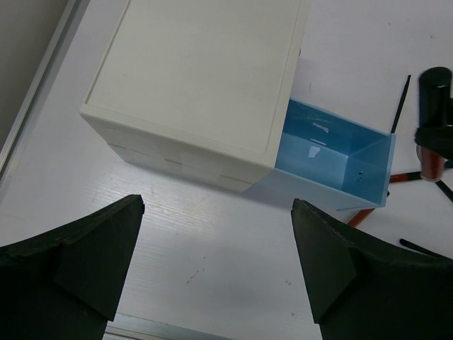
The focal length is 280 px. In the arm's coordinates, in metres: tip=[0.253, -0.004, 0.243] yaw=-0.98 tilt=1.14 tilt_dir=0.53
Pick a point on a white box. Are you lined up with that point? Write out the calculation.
White box: at (187, 99)
Going straight down, the gripper lands at: (197, 228)
Error right in the image ≈ -0.019 m
Error up in the image ≈ 0.098 m
Image right, in the arm's axes = (cos(yaw), sin(yaw)) = (cos(-0.98), sin(-0.98)) = (0.557, -0.830)
Image up, in the arm's axes = (-sin(yaw), cos(yaw)) = (0.830, 0.557)
Move = error right · image right + error up · image up = -0.019 · (0.557, -0.830) + 0.098 · (0.830, 0.557) = (0.071, 0.070) m
Target = tip + move = (0.253, -0.004) + (0.071, 0.070) = (0.324, 0.066) m
Length of the move = √(0.071² + 0.070²) = 0.100 m
Lined up (within 0.02 m)? 0.100 ≥ 0.02, so no
